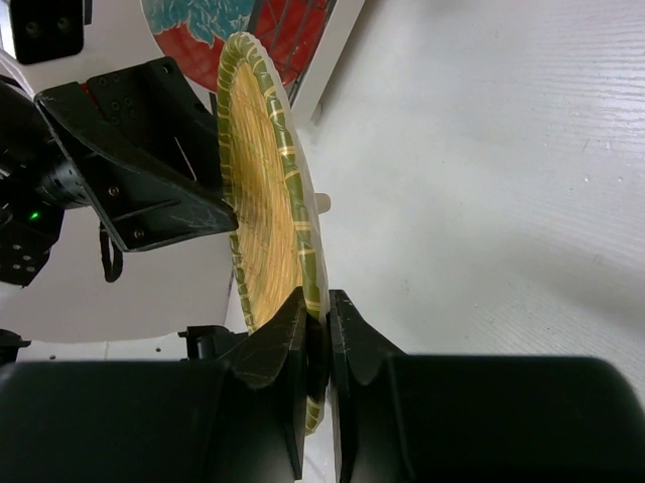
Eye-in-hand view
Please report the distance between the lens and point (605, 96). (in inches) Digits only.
9.3

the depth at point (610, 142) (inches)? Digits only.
9.1

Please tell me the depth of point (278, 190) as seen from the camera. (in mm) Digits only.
182

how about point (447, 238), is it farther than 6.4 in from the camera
Yes.

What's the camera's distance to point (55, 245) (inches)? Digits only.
27.9

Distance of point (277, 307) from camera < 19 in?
Yes.

